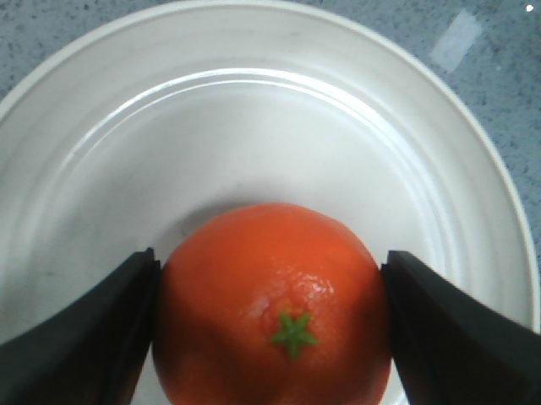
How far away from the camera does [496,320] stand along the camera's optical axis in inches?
3.00

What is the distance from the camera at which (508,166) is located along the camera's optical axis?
19.6 centimetres

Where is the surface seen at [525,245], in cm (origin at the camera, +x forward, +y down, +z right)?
(15.8, 2.4, 9.6)

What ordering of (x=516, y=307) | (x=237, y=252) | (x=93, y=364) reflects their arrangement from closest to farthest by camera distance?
(x=93, y=364)
(x=237, y=252)
(x=516, y=307)

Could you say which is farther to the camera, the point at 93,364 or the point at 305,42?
the point at 305,42

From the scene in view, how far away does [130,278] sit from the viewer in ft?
0.314

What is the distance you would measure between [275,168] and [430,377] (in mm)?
100

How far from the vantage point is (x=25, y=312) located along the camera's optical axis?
0.138 m

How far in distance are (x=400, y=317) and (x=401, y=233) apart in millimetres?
78

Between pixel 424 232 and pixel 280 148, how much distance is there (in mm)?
70

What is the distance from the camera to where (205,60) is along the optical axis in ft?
0.516

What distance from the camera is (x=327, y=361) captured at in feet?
0.300

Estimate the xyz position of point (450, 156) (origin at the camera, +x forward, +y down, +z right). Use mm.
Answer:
(168, -11, 72)

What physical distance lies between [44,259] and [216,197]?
0.205 feet

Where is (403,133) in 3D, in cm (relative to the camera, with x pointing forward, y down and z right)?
(17.2, -2.1, 5.5)

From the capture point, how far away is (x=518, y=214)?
158 mm

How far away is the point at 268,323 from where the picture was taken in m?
0.091

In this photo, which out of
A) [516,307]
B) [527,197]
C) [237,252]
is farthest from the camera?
[527,197]

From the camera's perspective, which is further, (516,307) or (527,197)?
(527,197)

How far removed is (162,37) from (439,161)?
117 millimetres

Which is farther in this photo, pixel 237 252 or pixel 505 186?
pixel 505 186

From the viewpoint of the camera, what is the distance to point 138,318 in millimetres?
99

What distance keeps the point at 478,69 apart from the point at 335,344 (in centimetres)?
16.8
